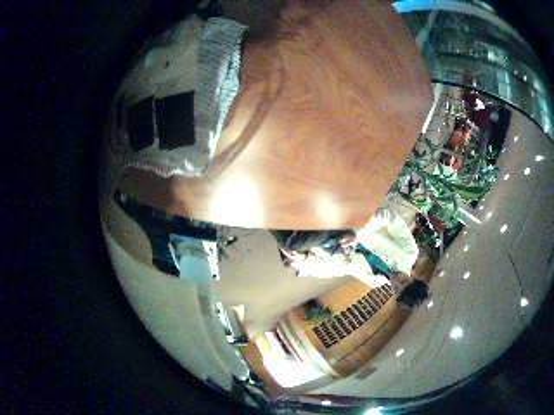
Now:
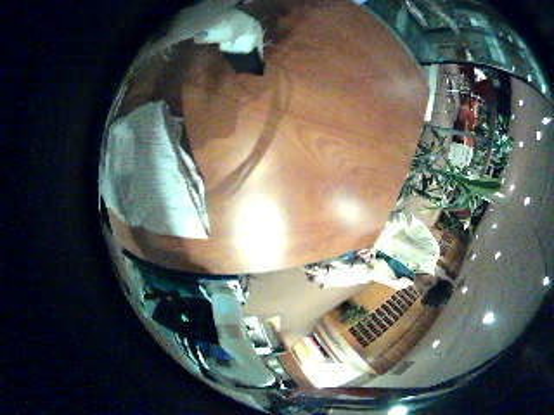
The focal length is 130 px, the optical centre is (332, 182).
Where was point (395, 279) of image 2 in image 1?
[372, 274]
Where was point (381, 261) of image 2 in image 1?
[360, 256]
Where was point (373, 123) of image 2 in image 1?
[389, 104]
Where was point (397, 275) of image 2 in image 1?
[374, 271]
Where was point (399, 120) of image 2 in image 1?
[407, 111]
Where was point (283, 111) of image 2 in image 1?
[331, 62]
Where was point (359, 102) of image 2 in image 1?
[383, 83]
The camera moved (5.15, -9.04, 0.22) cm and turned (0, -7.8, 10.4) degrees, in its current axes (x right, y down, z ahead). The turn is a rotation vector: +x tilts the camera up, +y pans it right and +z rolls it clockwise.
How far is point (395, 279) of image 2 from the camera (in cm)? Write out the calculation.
Match in image 1: (372, 274)
Lens distortion: too large to triangulate
Depth by eye ≈ 67.4 cm
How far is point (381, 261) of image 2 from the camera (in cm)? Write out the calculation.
Match in image 1: (360, 256)
Lens distortion: too large to triangulate
Depth by eye ≈ 77.1 cm
